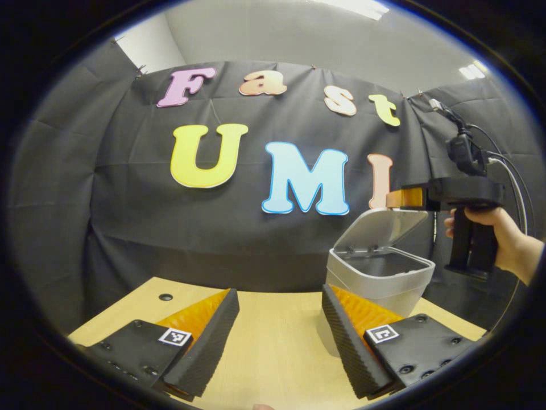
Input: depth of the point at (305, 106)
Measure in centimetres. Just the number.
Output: 85.6
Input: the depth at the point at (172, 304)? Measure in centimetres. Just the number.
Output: 52.6
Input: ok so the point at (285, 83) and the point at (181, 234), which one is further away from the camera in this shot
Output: point at (285, 83)
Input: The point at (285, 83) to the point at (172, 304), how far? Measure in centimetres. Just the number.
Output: 138.8
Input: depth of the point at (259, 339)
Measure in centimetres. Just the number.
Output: 40.4
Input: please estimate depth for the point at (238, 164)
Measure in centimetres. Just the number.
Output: 78.2
